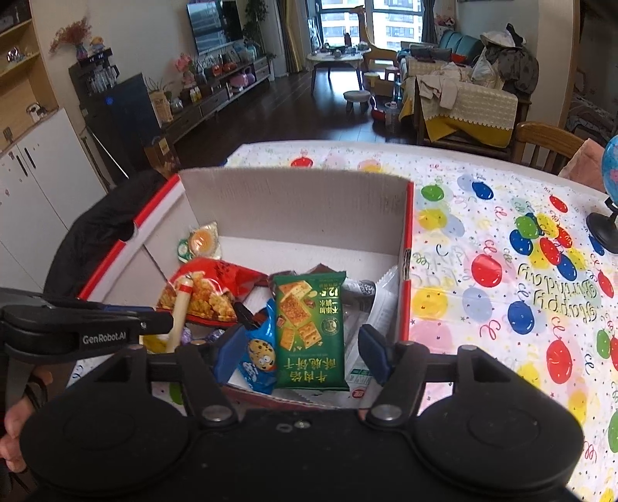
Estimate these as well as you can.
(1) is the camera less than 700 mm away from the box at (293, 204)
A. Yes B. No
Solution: A
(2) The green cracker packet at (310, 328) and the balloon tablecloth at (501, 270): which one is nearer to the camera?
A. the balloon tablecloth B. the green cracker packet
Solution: B
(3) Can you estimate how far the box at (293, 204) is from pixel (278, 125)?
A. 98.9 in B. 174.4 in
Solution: A
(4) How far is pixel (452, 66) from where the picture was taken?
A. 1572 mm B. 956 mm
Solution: A
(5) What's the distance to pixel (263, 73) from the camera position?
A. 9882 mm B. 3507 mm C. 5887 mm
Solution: B
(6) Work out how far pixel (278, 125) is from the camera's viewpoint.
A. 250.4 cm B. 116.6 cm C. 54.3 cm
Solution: A
